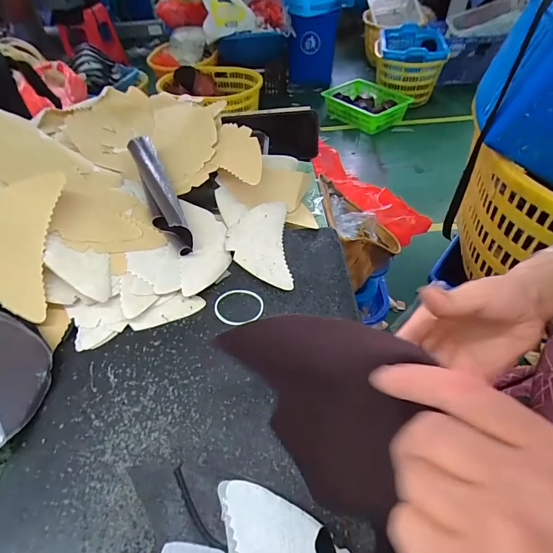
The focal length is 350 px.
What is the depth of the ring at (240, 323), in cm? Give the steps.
Edge pixels: (214, 307), (264, 307)
Physical size ≈ 5.2 cm
Size in the image = 264 − 214 = 50 px
Distance = focal length × physical size ÷ size in the image = 350 × 5.2 ÷ 50 = 36.4 cm
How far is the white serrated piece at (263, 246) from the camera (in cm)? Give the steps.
Edge pixels: (279, 202), (279, 289)
Physical size ≈ 10.7 cm
Size in the image = 289 − 202 = 87 px
Distance = focal length × physical size ÷ size in the image = 350 × 10.7 ÷ 87 = 43.0 cm
